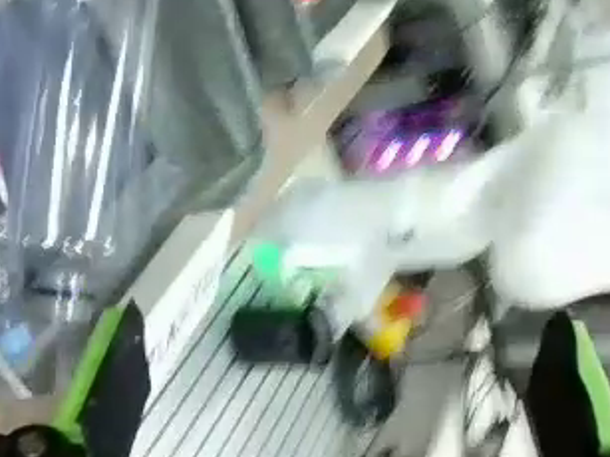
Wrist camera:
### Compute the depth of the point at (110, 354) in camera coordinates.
Approx. 13.1cm

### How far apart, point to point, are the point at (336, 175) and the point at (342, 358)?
Approx. 26.2cm

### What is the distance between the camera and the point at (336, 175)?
Approx. 102.8cm

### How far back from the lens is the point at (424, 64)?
Approx. 197.9cm

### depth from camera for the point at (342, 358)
Approx. 102.2cm

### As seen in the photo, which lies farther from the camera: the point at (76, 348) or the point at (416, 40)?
The point at (416, 40)

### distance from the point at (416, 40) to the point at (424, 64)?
Approx. 7.4cm

